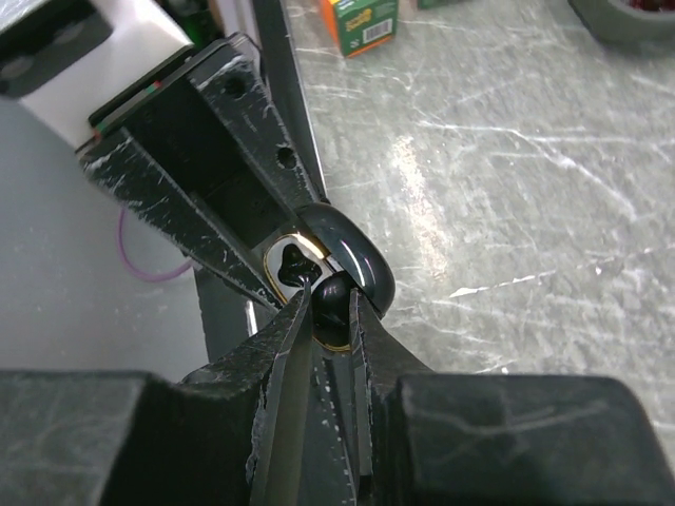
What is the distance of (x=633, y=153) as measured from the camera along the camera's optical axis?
446 mm

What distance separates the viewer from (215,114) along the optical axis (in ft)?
0.541

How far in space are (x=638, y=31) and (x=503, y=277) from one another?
296mm

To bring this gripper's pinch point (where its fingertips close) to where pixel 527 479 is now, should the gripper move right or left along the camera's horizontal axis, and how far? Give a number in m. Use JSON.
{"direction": "right", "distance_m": 0.018}

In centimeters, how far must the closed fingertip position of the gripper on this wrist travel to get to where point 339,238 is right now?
2.3

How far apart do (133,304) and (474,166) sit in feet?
1.319

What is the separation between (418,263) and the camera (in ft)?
1.439

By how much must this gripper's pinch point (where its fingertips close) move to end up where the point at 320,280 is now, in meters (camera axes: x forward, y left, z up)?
(0.014, 0.005, 0.007)

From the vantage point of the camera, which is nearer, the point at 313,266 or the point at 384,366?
the point at 384,366

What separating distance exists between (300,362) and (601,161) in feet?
1.532

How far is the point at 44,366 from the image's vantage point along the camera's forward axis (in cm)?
44.2

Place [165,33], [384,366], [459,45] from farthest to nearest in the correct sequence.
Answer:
[459,45] → [165,33] → [384,366]

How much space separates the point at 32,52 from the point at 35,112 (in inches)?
1.05

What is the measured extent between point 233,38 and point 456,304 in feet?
1.113

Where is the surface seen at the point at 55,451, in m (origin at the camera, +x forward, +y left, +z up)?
(0.030, 0.021, -0.015)

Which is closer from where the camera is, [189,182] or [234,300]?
[189,182]

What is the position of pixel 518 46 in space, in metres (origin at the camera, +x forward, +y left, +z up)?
(0.482, -0.203, 0.239)

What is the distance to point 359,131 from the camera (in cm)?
47.5

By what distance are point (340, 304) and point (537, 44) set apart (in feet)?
1.564

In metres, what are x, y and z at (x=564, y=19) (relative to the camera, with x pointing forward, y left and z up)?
(0.484, -0.259, 0.273)

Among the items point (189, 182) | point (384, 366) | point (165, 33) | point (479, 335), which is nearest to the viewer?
point (384, 366)

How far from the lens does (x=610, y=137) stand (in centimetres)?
45.1

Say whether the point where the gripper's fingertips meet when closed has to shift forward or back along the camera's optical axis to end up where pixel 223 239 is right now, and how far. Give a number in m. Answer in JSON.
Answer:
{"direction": "forward", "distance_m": 0.019}

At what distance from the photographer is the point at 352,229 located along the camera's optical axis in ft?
0.499

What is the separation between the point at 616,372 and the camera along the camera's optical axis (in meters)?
0.402

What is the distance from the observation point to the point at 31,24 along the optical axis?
113 mm

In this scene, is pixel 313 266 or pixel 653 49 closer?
pixel 313 266
